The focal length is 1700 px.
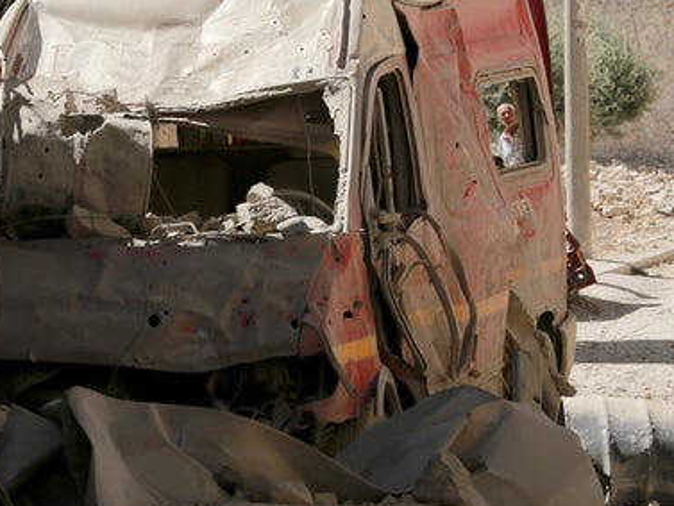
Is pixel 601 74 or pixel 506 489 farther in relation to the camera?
pixel 601 74

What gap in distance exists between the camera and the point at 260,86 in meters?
6.37

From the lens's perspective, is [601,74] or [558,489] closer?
[558,489]

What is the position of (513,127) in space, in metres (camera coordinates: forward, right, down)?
(8.84, 0.91, -0.64)

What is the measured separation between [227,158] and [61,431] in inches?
127

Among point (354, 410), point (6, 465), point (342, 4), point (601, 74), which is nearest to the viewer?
point (6, 465)

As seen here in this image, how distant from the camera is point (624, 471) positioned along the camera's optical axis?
288 inches

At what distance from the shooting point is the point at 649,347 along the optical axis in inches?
501

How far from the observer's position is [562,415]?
766 cm

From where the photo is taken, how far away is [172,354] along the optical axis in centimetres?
541

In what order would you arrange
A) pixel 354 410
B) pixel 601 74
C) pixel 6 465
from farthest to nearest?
1. pixel 601 74
2. pixel 354 410
3. pixel 6 465

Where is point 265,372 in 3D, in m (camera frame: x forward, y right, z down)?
(5.53, -0.23, 0.39)

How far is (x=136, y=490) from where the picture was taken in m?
4.06

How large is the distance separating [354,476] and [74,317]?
4.87 feet

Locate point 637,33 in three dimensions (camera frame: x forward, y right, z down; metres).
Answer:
(31.61, 5.49, -4.03)

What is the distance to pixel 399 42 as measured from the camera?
6.77 meters

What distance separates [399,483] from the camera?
448 centimetres

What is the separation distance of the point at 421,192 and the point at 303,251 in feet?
3.78

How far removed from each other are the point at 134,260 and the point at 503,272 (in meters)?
2.27

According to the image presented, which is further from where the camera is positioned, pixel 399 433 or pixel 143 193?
pixel 143 193

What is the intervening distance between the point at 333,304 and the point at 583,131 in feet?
38.2

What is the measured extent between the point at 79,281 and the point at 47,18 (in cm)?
197

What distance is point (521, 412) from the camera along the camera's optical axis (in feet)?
15.6
